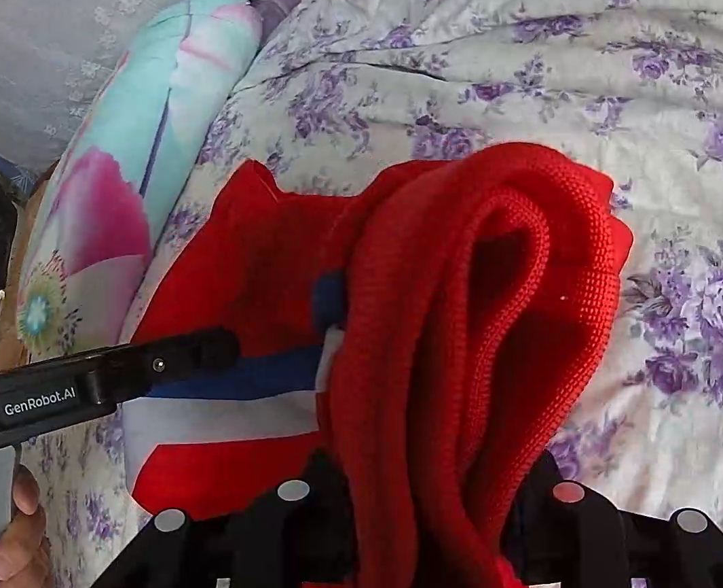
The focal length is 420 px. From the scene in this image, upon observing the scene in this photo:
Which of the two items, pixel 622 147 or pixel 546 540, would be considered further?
pixel 622 147

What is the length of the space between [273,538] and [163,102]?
39.4 cm

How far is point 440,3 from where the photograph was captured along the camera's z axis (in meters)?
0.216

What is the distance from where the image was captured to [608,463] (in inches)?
4.55

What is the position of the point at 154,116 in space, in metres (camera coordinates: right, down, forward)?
(-0.201, -0.164, 0.334)

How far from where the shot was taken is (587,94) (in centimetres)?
15.1

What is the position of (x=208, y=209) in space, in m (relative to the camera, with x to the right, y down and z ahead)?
(-0.141, -0.075, 0.357)

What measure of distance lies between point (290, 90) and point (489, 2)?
0.185 metres

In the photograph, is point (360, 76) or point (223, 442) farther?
point (360, 76)

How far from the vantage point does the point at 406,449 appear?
7.0 centimetres

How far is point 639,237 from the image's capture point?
138 mm

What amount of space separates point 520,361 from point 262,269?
0.137m

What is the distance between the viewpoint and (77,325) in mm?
298

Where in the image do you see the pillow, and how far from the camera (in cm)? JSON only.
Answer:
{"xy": [118, 198], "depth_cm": 31.9}

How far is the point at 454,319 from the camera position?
6.6cm

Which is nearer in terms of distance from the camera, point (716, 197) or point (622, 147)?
point (716, 197)

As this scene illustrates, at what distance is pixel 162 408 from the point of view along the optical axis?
0.559ft

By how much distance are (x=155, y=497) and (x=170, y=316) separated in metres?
0.088
